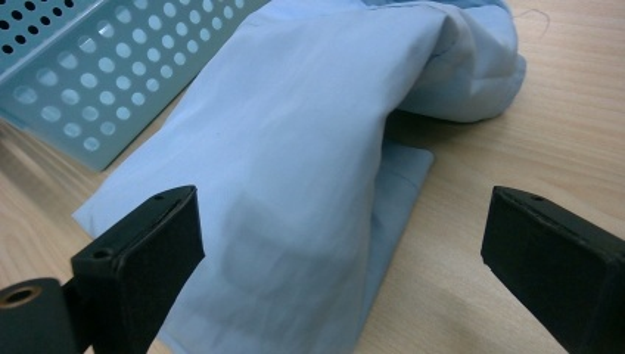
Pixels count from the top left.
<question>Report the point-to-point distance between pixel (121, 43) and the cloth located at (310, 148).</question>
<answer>7.3 in</answer>
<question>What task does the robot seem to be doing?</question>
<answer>Picking up or folding fabric</answer>
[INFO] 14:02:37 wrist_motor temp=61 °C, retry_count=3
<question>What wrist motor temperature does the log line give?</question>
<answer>The log line gives a wrist motor temperature of 61 °C.</answer>
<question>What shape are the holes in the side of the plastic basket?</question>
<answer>Round</answer>
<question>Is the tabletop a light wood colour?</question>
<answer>Yes, it is.</answer>
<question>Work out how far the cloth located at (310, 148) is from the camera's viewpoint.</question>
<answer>4.0 in</answer>
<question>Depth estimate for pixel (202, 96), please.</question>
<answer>7.5 in</answer>
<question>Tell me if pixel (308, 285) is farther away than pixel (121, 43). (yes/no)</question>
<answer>no</answer>
